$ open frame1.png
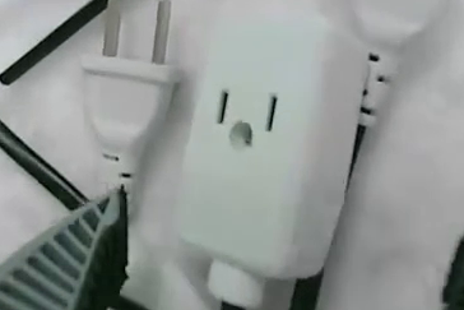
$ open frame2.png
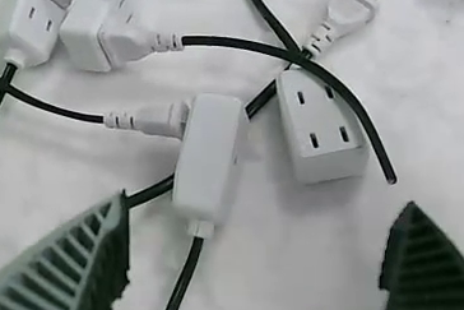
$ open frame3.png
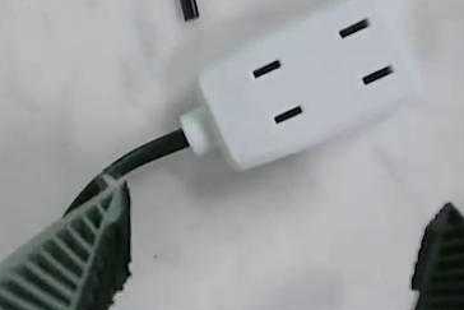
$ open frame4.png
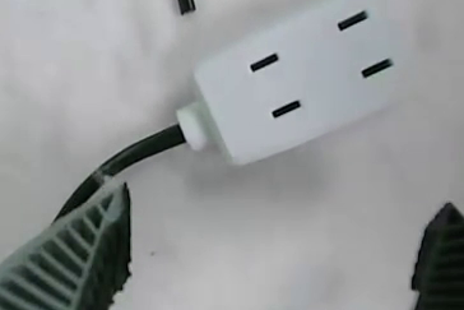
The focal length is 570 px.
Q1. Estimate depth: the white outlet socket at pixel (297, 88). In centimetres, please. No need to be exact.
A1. about 13 cm

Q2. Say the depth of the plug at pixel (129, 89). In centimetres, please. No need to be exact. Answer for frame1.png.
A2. about 13 cm

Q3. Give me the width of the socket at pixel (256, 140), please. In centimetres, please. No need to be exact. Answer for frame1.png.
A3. about 3 cm

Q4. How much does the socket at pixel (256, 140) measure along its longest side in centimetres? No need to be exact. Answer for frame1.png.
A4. about 6 cm

